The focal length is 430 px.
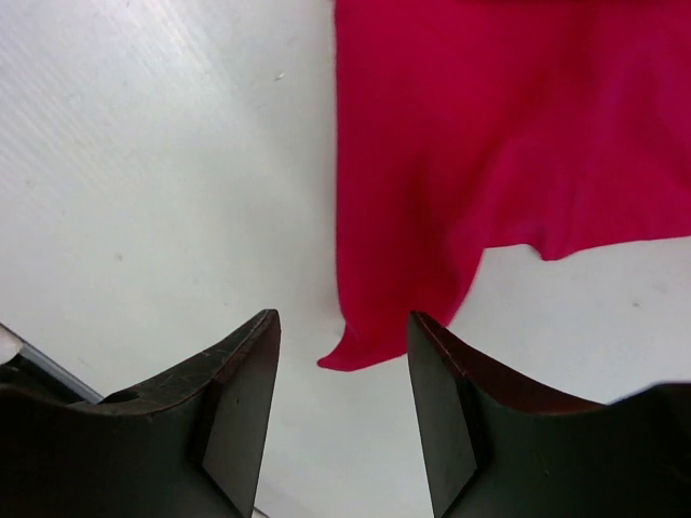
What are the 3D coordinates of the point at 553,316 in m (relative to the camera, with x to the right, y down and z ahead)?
(0.135, 0.038, 0.270)

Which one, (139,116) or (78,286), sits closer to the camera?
(139,116)

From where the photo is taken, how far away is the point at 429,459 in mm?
110

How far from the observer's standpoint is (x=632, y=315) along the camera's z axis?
0.897 feet

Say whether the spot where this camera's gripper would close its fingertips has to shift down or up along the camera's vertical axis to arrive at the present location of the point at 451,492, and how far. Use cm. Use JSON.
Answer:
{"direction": "down", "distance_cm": 2.6}

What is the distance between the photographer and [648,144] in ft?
0.667

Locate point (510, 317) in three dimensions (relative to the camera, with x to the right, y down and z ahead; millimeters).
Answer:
(107, 38, 269)

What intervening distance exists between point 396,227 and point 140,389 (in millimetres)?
166

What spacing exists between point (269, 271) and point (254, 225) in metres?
0.030

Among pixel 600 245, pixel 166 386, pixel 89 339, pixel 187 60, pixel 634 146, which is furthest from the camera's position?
pixel 89 339

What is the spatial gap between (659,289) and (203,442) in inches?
11.57

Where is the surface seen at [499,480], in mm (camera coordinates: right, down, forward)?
(23, 32, 61)

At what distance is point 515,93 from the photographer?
7.50 inches

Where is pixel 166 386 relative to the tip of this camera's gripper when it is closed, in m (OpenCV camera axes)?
(-0.033, 0.003, -0.071)

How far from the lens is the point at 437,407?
9.7 cm

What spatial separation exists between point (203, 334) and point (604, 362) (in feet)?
0.894

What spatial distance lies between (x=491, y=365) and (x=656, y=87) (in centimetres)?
17.4

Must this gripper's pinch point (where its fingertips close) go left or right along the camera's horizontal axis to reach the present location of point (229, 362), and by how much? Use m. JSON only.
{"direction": "left", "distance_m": 0.025}

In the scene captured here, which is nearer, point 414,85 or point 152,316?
point 414,85

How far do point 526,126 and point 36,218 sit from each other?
0.249 meters

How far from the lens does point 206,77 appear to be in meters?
0.187

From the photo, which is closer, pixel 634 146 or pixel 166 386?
pixel 166 386

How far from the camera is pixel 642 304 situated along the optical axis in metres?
0.269

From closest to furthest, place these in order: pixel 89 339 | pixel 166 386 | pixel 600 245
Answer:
pixel 166 386
pixel 600 245
pixel 89 339

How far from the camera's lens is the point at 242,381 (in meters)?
0.097

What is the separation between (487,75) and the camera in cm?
18.5

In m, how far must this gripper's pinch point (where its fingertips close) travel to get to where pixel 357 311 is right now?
0.097
